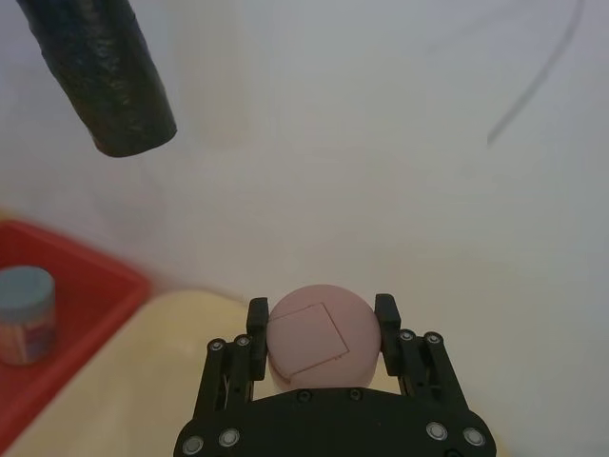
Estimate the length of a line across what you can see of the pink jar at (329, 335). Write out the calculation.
True size ≈ 4.7 cm
Opposite edges: (266, 339), (379, 333)
Size in the image = sqrt((379 - 266)^2 + (339 - 333)^2) = 113 px
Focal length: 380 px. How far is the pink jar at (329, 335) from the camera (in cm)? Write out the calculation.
Depth = focal length * true size / size in the image = 380 * 4.7 / 113 = 15.8 cm
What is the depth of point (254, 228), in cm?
33.7
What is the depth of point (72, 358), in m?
0.29
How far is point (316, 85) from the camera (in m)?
0.28
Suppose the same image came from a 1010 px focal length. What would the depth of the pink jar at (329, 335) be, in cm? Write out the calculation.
Depth = focal length * true size / size in the image = 1010 * 4.7 / 113 = 42.0 cm
